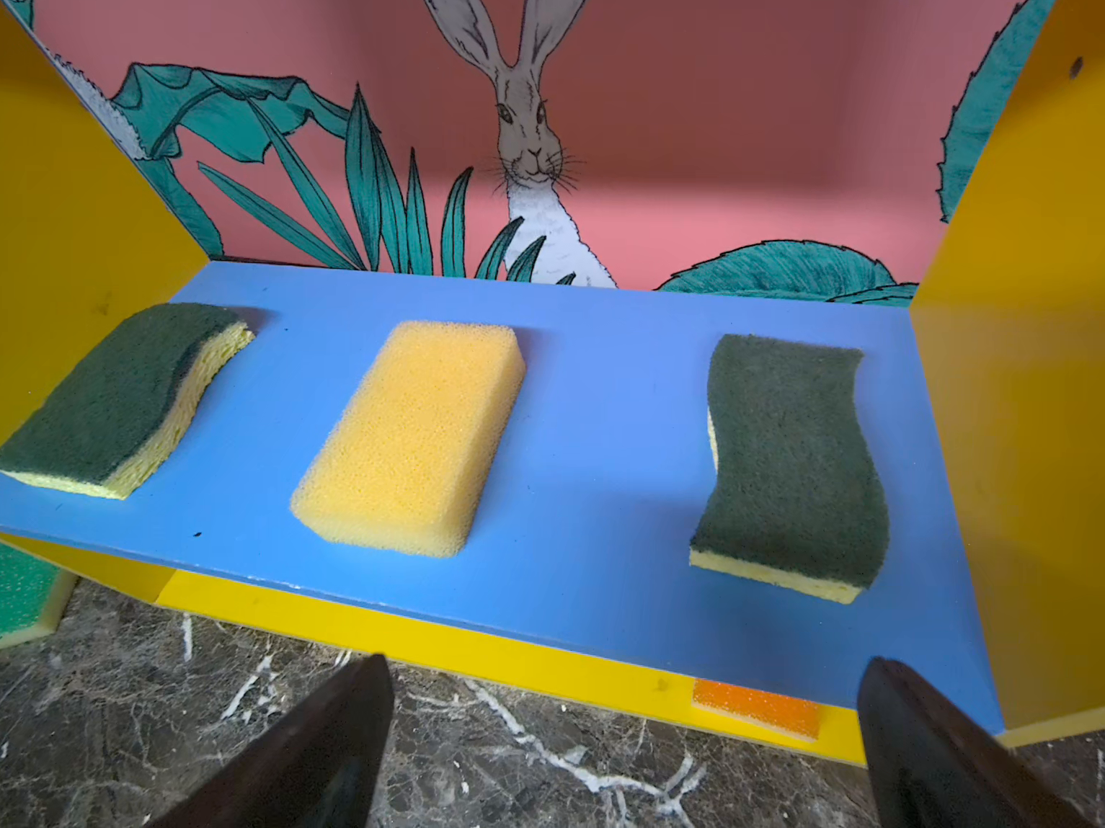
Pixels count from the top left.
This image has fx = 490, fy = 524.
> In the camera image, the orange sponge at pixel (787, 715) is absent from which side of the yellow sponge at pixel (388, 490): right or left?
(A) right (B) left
B
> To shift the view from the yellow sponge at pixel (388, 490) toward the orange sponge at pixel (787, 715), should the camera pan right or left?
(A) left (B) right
B
